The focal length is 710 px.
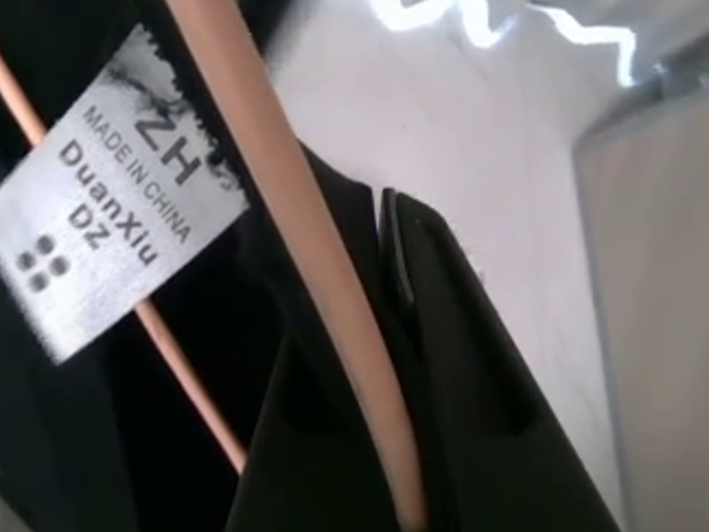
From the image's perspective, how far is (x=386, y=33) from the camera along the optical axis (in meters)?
1.324

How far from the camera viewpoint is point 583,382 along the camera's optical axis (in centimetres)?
131.8

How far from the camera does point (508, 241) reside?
1.314m

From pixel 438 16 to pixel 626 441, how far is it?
2.826 ft

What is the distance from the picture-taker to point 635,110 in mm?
1450

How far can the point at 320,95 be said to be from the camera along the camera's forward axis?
126.2 cm

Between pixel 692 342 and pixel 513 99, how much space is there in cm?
54.6

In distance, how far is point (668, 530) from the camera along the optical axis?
1204mm

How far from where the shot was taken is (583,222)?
139.7 centimetres

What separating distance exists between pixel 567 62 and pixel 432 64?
297mm

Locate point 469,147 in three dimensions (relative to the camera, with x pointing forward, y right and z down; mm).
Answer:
(1336, 212, -222)

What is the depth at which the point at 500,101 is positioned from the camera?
1370mm

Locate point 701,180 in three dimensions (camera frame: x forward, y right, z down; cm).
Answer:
(120.2, 57.7, -14.3)

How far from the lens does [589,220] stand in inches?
55.31

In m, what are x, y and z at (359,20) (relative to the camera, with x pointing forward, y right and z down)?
(1.311, 0.007, -0.460)
